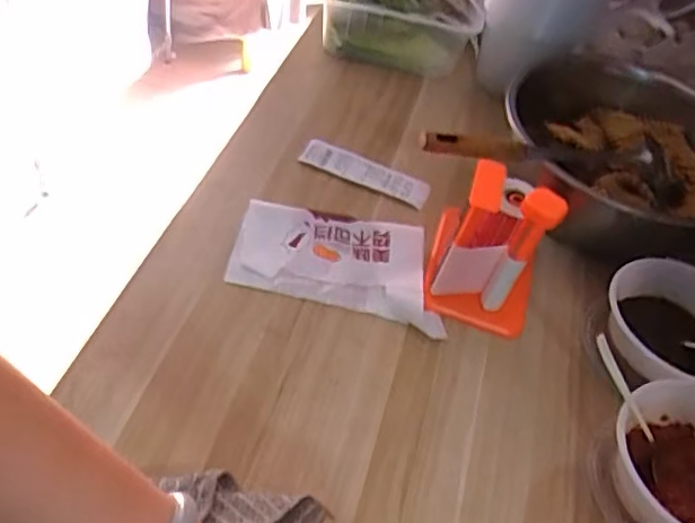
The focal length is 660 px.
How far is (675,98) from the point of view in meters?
0.920

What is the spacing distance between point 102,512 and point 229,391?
0.324 m

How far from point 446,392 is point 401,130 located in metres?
0.384

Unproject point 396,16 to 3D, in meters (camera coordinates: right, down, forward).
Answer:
(0.072, -0.362, 0.998)

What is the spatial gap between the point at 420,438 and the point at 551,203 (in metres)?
0.256

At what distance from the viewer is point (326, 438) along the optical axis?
2.044ft

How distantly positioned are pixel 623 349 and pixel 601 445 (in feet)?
0.355

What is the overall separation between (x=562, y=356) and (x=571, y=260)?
14.1 cm

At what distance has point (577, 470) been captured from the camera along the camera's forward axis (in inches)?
25.52

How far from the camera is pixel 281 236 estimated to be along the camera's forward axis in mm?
775

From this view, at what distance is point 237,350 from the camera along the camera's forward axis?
26.01 inches

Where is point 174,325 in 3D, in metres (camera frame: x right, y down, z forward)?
(-0.178, 0.066, 0.667)

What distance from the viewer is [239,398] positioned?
2.079 feet

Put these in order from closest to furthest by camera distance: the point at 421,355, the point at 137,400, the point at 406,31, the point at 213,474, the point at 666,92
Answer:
the point at 213,474 < the point at 137,400 < the point at 421,355 < the point at 666,92 < the point at 406,31

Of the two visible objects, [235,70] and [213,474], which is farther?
[235,70]

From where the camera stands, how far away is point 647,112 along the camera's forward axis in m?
0.956

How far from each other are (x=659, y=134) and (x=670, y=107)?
41mm

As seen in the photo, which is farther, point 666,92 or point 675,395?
point 666,92

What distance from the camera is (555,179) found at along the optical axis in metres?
0.776

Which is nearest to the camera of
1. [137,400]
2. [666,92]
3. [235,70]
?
[137,400]

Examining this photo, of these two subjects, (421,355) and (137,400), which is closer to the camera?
(137,400)

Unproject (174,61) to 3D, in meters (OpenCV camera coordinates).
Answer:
(-0.602, -0.692, 2.296)

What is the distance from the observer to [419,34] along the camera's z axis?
1.027m
